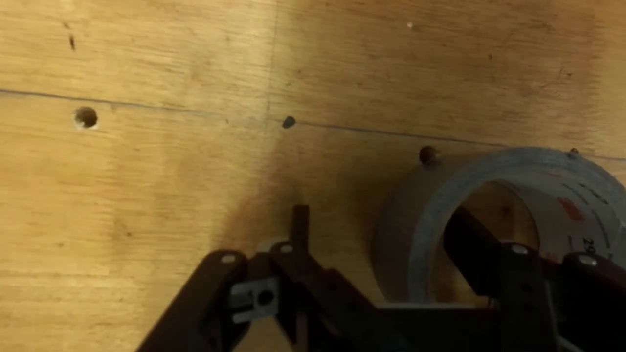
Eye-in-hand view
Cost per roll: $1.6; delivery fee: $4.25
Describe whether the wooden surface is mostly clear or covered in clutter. The wooden surface is mostly clear.
Distance between pixel <292, 25> and the gray tape roll at pixel <416, 232> please
In centimetres, please. Round it. 11
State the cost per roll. $1.6 per roll
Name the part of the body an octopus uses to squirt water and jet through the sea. An octopus squirts water through its siphon to jet through the sea.
What's the camera's distance to the gray tape roll at pixel <416, 232> in centimetres? Round it. 13
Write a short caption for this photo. A robot gripper reaches over a roll of gray tape on a wooden surface.
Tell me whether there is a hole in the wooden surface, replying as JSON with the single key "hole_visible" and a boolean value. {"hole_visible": true}
